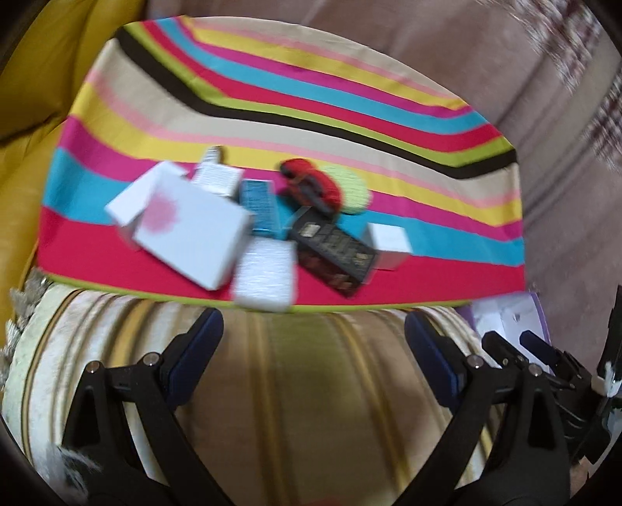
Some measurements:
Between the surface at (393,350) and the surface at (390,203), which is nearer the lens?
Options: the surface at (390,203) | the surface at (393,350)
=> the surface at (393,350)
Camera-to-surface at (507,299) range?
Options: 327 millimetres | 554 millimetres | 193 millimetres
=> 327 millimetres
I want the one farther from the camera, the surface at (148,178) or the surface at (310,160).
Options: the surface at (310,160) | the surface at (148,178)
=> the surface at (310,160)
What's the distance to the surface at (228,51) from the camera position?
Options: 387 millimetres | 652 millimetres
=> 387 millimetres
